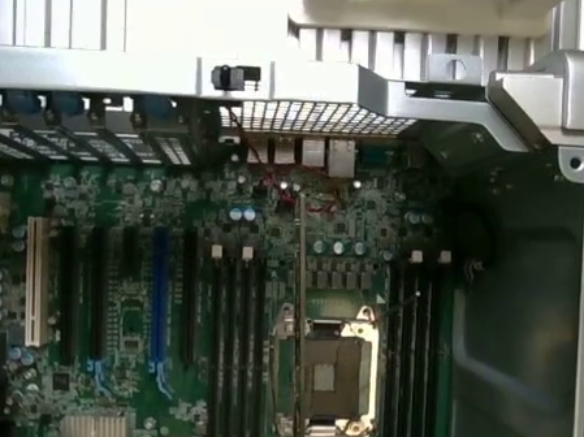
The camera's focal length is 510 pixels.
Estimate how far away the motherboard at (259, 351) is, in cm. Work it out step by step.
Actual size ≈ 30.8 cm
Opposite edges: (7, 367), (448, 340)
Size in the image = √((448 - 7)² + (367 - 340)²) = 442 px
Depth = focal length · actual size / size in the image = 510 · 30.8 / 442 = 35.5 cm
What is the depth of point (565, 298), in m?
0.241
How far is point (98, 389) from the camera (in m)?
0.354
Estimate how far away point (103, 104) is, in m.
0.243
